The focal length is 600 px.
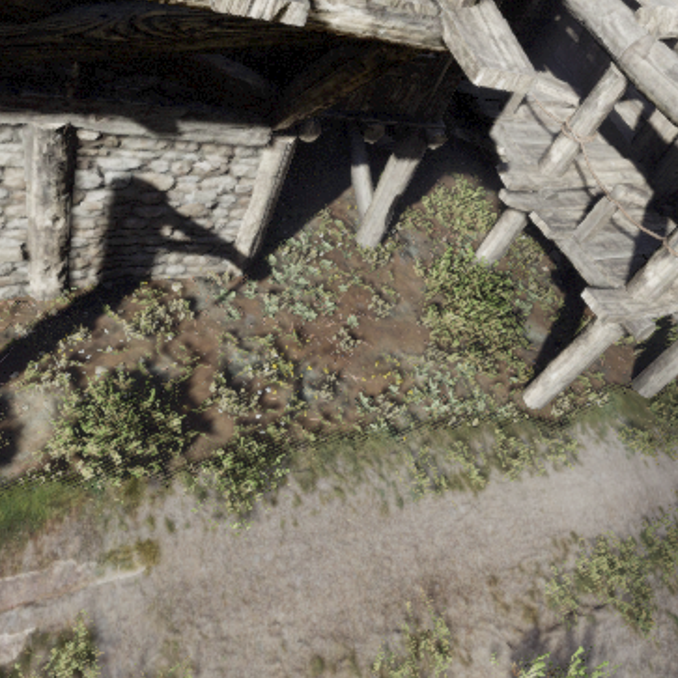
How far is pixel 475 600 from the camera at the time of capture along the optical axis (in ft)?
24.2

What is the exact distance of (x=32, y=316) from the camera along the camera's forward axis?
796cm

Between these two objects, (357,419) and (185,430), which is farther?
(357,419)

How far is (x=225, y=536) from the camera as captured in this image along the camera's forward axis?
703cm

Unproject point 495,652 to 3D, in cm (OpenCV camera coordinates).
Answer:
(178, 342, 699)

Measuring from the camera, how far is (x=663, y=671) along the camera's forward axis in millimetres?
7532

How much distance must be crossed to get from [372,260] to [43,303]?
187 inches

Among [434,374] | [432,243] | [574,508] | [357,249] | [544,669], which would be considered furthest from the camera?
[432,243]

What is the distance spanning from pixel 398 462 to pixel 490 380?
2289mm

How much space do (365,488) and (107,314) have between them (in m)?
4.01

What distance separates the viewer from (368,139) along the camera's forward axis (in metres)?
7.69

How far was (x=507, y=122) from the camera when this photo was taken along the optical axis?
364 inches

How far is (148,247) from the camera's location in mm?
8007

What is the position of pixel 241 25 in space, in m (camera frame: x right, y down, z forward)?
(-0.66, -2.14, 3.91)

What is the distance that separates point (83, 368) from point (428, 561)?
4.78m

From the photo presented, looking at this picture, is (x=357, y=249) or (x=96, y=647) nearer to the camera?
(x=96, y=647)

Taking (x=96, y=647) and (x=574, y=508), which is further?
(x=574, y=508)

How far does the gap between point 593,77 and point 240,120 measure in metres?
7.31

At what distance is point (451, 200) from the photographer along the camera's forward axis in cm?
1128

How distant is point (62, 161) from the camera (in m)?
6.34

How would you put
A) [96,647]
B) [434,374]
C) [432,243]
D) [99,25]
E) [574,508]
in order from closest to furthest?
1. [99,25]
2. [96,647]
3. [574,508]
4. [434,374]
5. [432,243]

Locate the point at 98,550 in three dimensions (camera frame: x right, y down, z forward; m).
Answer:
(-2.38, 2.06, 6.69)

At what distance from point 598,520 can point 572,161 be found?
5.16m
